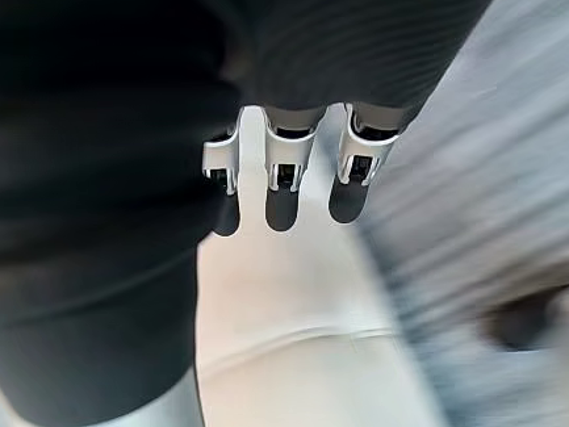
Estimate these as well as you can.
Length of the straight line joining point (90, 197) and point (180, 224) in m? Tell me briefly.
Looks like 0.014 meters.
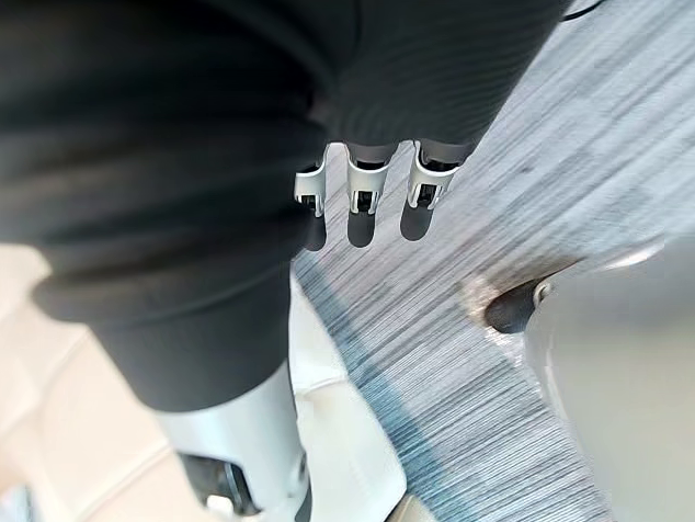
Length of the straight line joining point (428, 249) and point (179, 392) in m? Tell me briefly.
Looks like 0.577 meters.
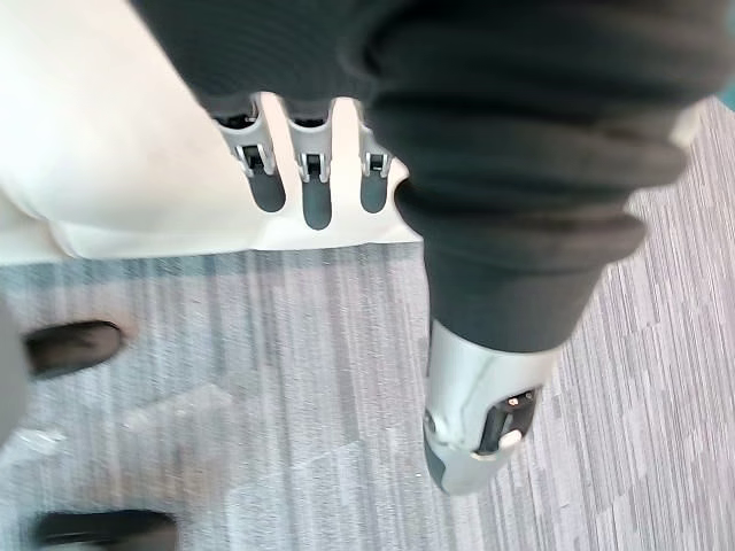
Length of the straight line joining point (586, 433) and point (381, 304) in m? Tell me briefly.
Looks like 0.778 meters.
